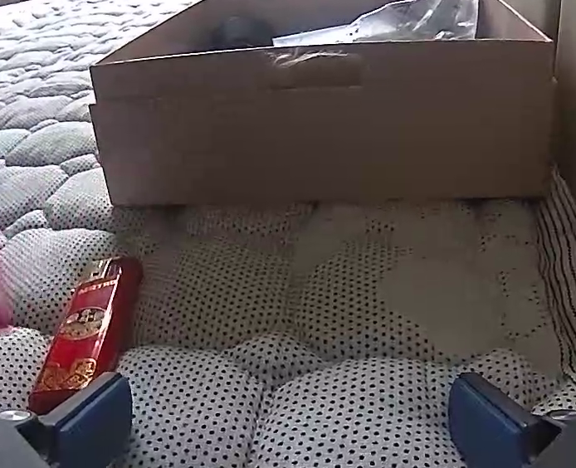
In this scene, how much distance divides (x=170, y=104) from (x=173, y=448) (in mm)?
151

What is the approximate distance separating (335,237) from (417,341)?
0.068 meters

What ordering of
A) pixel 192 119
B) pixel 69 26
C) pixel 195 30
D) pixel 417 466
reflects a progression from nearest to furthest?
pixel 417 466 < pixel 192 119 < pixel 195 30 < pixel 69 26

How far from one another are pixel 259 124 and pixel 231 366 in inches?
4.35

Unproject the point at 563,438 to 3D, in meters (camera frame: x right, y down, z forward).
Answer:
(0.041, 0.030, 0.082)

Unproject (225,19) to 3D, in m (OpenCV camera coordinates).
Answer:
(-0.043, -0.148, 0.407)

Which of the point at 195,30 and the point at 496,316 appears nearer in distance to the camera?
the point at 496,316

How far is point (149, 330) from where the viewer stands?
0.201m

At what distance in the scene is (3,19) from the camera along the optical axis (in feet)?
3.649

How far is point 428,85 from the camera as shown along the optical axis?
0.232 metres

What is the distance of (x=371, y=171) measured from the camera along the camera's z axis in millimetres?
253

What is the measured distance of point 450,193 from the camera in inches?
9.95

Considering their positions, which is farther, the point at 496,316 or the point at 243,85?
the point at 243,85

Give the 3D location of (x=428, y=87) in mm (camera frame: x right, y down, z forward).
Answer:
(55, -57, 232)

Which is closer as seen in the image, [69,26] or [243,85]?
[243,85]

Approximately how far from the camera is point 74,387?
165mm

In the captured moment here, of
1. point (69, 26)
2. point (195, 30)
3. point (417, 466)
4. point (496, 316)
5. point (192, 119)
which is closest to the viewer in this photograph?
point (417, 466)

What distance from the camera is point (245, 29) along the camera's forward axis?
0.398m

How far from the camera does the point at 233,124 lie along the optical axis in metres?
0.251

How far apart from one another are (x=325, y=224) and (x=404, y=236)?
33 mm

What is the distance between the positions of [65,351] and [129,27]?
25.58 inches

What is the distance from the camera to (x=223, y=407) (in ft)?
0.524

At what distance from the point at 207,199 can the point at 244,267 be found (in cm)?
5.4
